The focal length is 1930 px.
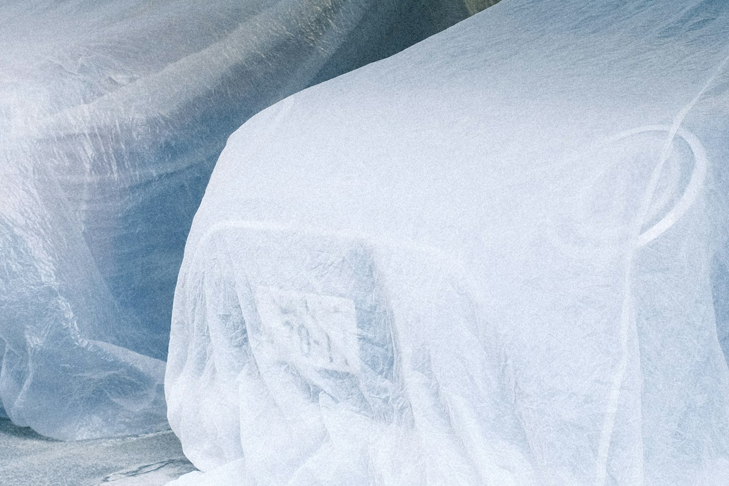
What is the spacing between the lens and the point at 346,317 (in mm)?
3706

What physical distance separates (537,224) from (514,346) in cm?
22

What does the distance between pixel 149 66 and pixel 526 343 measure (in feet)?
6.03

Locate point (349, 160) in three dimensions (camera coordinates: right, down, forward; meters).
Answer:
(-0.03, -0.16, 3.80)

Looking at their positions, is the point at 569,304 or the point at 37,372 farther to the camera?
the point at 37,372

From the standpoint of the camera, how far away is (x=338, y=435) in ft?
12.5

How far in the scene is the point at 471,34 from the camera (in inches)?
172

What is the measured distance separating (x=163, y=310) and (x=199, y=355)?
0.74m

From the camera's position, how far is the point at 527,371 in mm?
3423

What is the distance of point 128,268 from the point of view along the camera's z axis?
188 inches

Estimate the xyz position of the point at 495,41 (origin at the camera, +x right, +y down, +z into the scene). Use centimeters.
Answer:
(29, -45, 425)

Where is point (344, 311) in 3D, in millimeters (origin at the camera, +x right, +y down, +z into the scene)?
(-38, 130, 3706)

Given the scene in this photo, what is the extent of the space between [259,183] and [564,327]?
83 cm

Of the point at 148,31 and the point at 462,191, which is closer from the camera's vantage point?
the point at 462,191

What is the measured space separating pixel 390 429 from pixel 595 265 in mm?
588

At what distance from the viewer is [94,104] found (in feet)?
15.7

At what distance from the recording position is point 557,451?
343cm

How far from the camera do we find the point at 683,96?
356 cm

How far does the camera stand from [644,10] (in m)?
4.12

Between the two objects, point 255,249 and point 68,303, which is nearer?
point 255,249

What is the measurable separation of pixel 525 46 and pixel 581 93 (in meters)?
0.45
